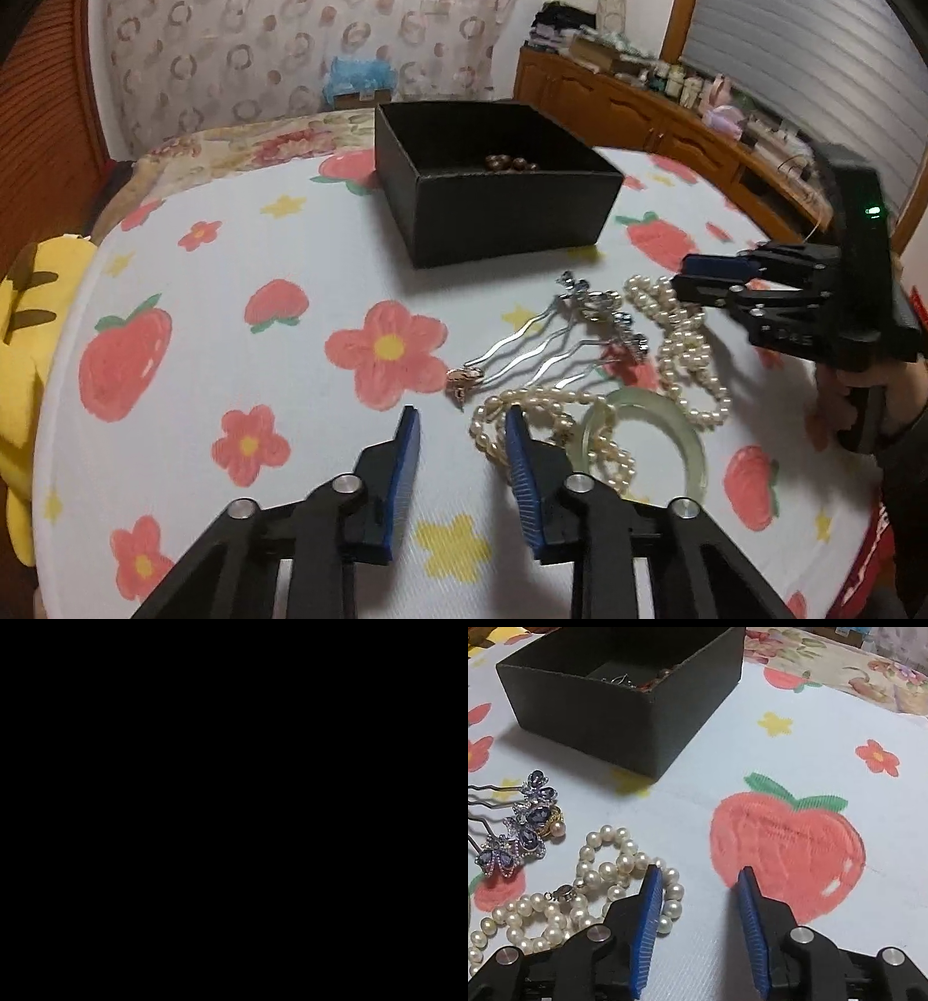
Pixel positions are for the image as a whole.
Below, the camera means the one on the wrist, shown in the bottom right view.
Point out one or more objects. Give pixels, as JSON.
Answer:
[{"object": "large pearl necklace", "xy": [582, 898]}]

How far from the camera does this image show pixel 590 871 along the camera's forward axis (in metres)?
0.129

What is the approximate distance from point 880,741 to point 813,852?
120 millimetres

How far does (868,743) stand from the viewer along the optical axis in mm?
192

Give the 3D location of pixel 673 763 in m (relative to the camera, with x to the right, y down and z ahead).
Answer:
(-0.014, -0.029, 0.176)

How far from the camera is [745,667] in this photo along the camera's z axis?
25.2 centimetres

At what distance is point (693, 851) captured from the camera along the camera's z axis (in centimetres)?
14.2

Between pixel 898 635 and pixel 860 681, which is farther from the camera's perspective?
pixel 898 635

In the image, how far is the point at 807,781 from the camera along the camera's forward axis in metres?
0.169

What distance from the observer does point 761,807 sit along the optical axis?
0.518ft

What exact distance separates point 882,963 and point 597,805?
14.6 centimetres

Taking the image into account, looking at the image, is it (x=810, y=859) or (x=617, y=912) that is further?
(x=810, y=859)

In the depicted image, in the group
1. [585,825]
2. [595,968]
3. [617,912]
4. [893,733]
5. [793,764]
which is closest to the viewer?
[595,968]

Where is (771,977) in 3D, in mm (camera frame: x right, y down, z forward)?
(18, 41, 67)

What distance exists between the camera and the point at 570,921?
0.117 meters

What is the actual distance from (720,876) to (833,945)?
2.68 inches

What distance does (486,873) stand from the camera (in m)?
0.120

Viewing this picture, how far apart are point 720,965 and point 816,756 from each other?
13.7cm
